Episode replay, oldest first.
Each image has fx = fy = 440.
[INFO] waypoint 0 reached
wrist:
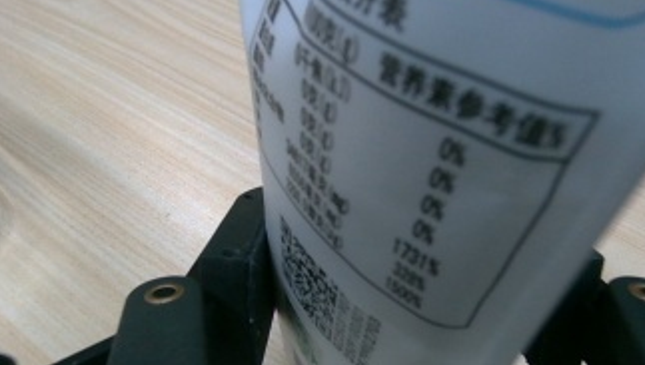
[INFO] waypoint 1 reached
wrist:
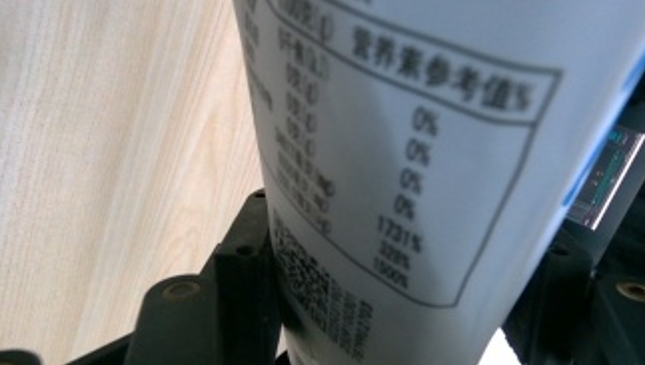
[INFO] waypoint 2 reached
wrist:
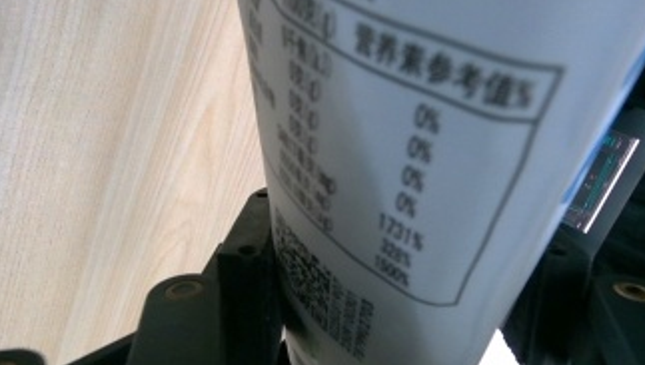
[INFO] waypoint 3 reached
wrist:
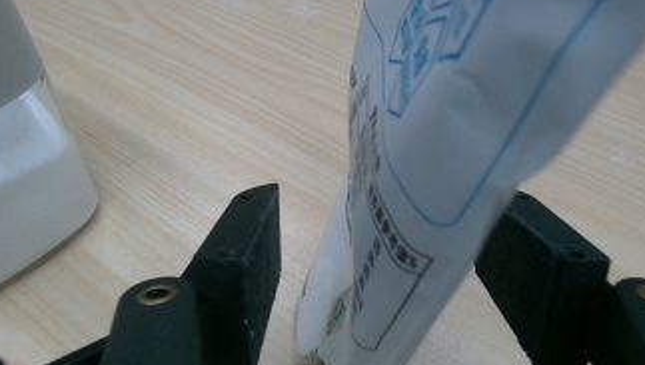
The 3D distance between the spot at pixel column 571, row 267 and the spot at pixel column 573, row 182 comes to 18cm.
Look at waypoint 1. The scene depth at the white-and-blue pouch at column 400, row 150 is 5cm.
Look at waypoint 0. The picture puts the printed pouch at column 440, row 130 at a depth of 4cm.
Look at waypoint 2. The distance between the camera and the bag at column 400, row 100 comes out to 5cm.
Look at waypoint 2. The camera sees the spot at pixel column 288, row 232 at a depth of 7cm.
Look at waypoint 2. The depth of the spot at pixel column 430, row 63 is 4cm.
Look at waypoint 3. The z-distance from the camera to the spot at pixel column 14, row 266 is 16cm.
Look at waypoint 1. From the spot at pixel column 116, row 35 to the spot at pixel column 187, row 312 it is 15cm.
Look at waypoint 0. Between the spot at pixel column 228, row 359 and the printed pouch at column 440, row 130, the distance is 6cm.
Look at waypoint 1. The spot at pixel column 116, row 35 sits 18cm from the camera.
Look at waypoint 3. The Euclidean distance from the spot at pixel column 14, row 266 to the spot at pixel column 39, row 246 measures 1cm.
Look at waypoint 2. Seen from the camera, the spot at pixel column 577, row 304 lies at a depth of 7cm.
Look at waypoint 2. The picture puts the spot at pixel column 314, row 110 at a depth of 5cm.
